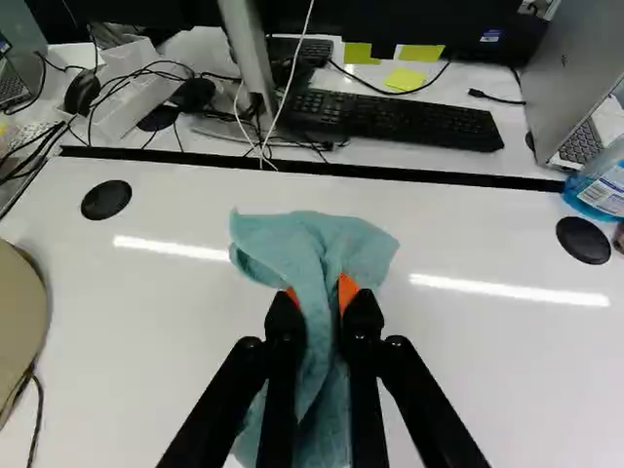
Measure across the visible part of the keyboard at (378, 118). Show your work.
Physical size: about 42.7 cm
Endpoints: (284, 108), (497, 131)
Size in the image = sqrt((497 - 284)^2 + (131 - 108)^2) = 214 px
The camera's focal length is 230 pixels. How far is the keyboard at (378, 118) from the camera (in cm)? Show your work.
Depth = focal length * physical size / size in the image = 230 * 42.7 / 214 = 45.9 cm
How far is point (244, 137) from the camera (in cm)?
46.6
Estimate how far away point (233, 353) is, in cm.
11.8
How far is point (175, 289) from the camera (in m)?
0.34
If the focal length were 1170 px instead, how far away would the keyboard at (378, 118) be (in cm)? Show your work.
Depth = focal length * physical size / size in the image = 1170 * 42.7 / 214 = 233.5 cm
